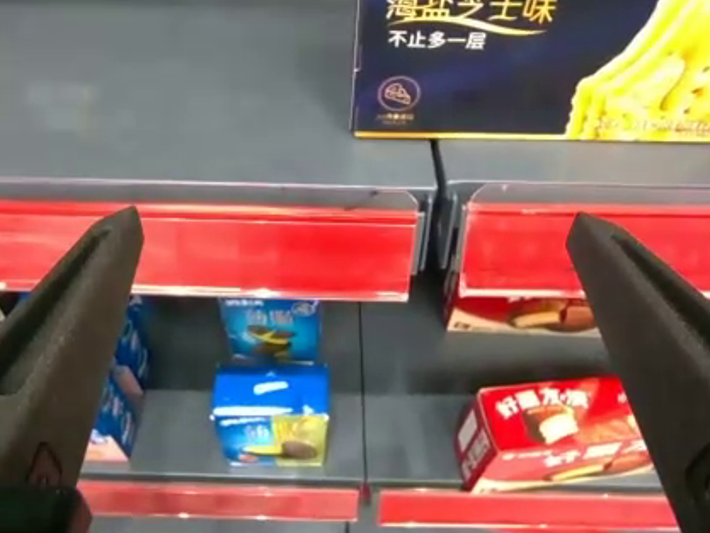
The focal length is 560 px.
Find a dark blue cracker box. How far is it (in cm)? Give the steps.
Location: (271, 399)
Edges: (211, 415), (327, 415)
Span in pixels = 327 - 211 = 116 px
Physical span ≈ 9.9 cm
Depth = focal length × physical span / span in pixels = 560 × 9.9 / 116 = 47.8 cm
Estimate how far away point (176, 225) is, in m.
0.229
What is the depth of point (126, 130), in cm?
25.3
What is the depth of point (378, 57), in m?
0.216
